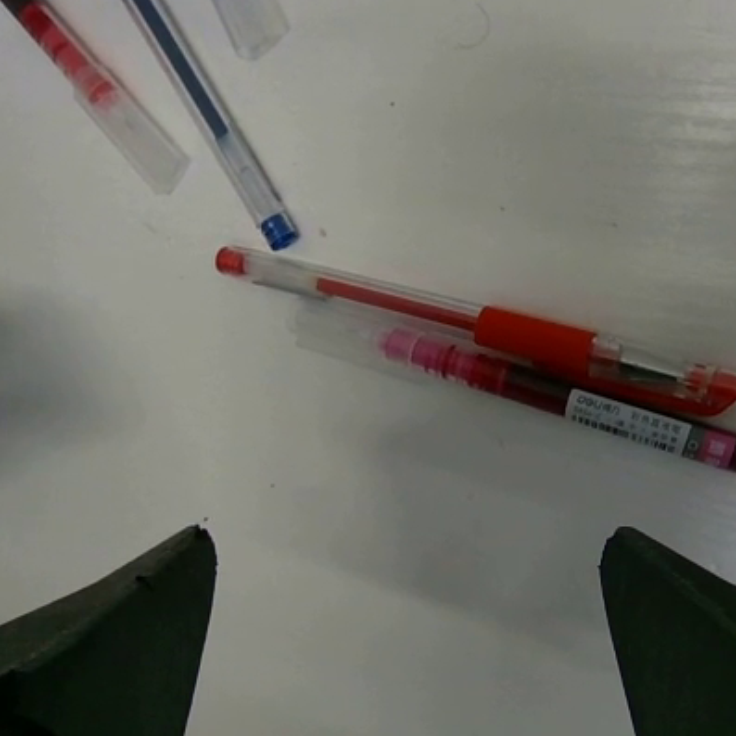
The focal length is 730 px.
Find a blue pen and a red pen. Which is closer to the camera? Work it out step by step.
Blue pen: at (145, 15), depth ≈ 20.0 cm
Red pen: at (583, 355), depth ≈ 17.5 cm
Comparison: 17.5 < 20.0
Closer to the camera: red pen
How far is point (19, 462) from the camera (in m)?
0.296
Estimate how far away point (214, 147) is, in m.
0.205
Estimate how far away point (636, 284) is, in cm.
17.2
